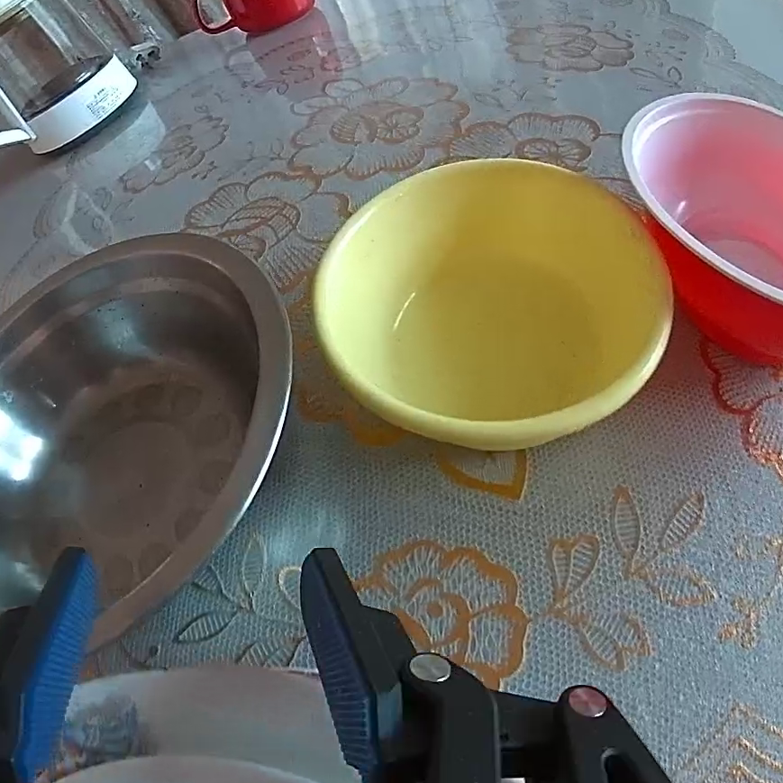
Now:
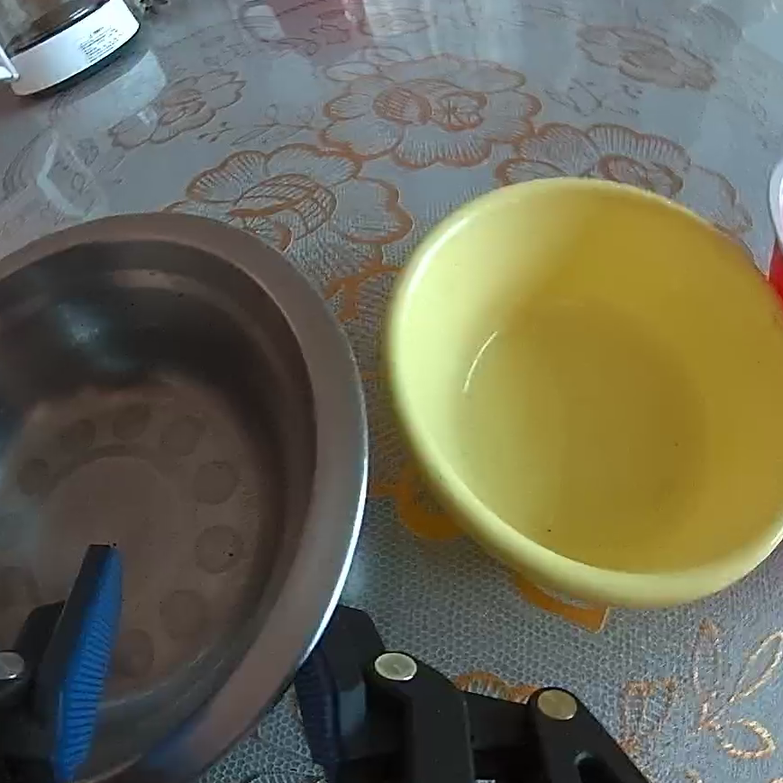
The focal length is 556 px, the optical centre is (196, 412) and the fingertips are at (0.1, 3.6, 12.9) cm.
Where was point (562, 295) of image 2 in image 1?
[468, 253]
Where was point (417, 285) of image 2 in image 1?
[337, 260]
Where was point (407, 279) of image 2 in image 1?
[328, 257]
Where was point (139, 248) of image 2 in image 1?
[142, 261]
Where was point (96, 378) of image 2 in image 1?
[122, 366]
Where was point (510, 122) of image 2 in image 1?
[442, 127]
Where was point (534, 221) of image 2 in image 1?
[436, 198]
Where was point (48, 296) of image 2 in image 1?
[75, 309]
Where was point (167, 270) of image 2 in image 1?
[165, 276]
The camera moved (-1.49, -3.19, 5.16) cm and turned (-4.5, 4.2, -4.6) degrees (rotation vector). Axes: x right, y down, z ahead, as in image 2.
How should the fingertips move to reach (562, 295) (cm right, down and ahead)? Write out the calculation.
In image 1: (468, 253)
Lens distortion: too large to triangulate
Depth by eye ≈ 13.6 cm
Right of the camera ≈ 10.9 cm
Down from the camera ≈ -3.5 cm
Offset = (right, down, depth) - fingertips = (10.9, -3.5, 13.6) - (0.1, 3.6, 12.9) = (10.8, -7.1, 0.7) cm
Would the fingertips close on that exact spot? no
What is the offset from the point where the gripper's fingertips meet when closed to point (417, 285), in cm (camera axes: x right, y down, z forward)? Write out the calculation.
In image 1: (337, 260)
Lens distortion: large, but it has little effect on this depth
Without the rotation = (337, 260) rotated by (4.5, -4.2, 4.6) degrees = (311, 225)
Parallax in x = 311 - 417 = -106 px
Pixels from centre = 311 - 196 = 115 px
Depth = (focal length · move right - pixels from centre · move ahead) / parallax = (556 · (-1.49) - 115 · 5.16) / (-106) = (-828.44 - 593.4) / (-106) = -1421.84 / (-106) = 13.4 cm
Right of the camera ≈ 5.8 cm
Down from the camera ≈ -3.3 cm
Offset = (right, down, depth) - fingertips = (5.8, -3.3, 13.4) - (0.1, 3.6, 12.9) = (5.7, -6.9, 0.5) cm
Would the fingertips close on that exact spot? no
